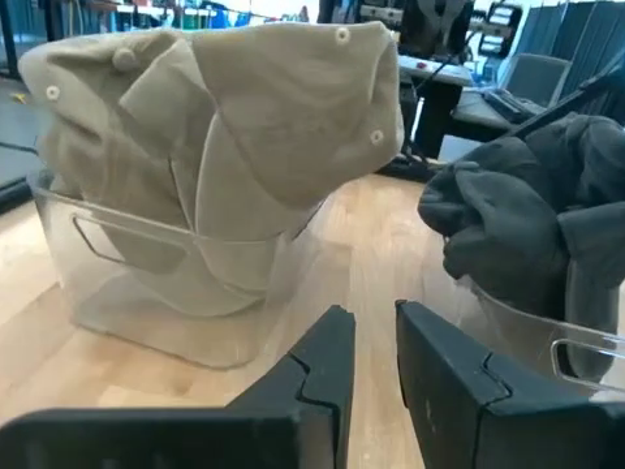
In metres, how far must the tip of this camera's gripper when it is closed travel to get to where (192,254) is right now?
0.169

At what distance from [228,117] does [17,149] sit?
321.4cm

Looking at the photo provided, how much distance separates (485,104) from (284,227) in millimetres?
1289

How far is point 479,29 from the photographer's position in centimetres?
47.6

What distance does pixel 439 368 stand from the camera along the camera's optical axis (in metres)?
0.071

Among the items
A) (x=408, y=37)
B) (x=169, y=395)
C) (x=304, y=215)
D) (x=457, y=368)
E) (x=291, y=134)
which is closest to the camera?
(x=457, y=368)

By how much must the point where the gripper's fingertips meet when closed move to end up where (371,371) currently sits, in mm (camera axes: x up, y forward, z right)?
(-82, 203, 29)

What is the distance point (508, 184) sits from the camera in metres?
0.268

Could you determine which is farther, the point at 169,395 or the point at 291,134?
the point at 169,395

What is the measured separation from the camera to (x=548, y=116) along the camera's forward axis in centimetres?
68.9

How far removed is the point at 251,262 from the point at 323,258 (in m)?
0.192

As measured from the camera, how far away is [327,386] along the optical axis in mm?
63

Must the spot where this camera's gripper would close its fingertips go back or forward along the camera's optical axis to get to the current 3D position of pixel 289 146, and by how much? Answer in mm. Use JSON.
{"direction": "forward", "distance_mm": 140}

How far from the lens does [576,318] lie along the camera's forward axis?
0.244 metres

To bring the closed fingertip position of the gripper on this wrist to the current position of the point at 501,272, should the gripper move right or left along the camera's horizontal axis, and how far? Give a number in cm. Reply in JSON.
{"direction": "right", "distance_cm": 9.8}

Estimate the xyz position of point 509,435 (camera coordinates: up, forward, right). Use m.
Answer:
(-0.024, 0.049, 0.024)

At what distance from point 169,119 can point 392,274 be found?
268 mm

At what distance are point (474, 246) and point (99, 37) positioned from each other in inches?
11.57

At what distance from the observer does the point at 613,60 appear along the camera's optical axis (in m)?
0.650

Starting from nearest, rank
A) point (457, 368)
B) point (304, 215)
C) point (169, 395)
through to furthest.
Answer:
point (457, 368) → point (169, 395) → point (304, 215)

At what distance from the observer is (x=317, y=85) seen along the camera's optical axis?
0.225m

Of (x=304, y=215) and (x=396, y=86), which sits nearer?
(x=396, y=86)

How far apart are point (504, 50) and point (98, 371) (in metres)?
0.516

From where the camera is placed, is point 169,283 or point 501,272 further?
point 169,283

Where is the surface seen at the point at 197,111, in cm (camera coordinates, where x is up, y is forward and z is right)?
(7.9, 27.5, -7.4)

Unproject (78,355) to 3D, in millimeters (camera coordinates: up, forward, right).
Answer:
(-81, 288, -157)

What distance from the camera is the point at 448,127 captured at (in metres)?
1.188
